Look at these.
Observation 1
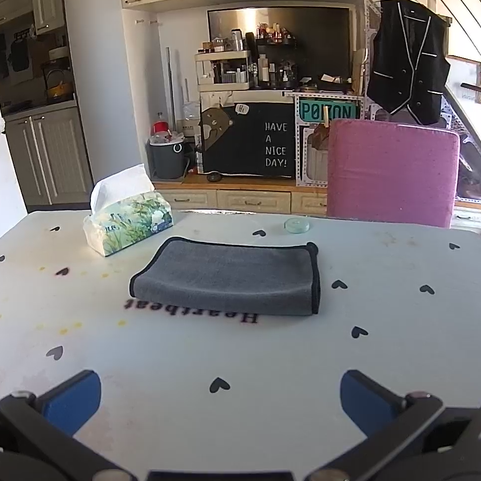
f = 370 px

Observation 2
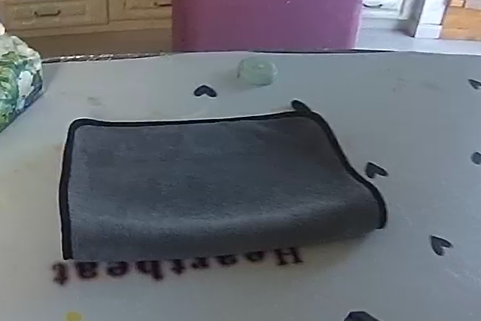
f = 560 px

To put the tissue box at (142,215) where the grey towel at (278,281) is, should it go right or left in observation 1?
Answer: Right
